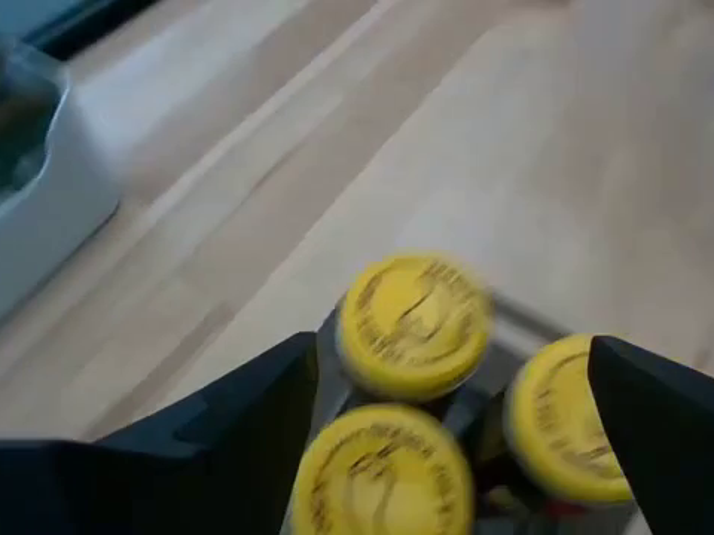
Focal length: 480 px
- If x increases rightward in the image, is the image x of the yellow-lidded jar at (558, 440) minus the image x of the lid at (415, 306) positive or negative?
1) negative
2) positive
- 2
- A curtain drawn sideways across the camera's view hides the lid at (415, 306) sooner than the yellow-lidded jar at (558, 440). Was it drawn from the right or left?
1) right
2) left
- 2
